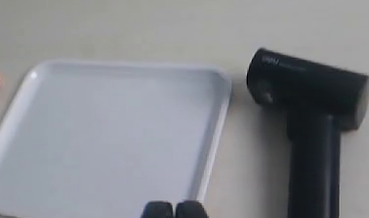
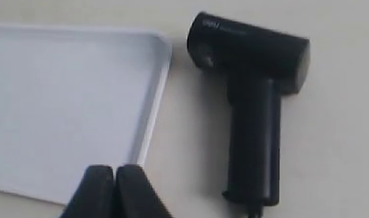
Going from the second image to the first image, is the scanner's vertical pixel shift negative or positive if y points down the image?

Positive

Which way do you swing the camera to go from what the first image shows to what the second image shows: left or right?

Right

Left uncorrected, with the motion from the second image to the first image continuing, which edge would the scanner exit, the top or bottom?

Bottom

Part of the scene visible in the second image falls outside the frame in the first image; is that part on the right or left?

Right

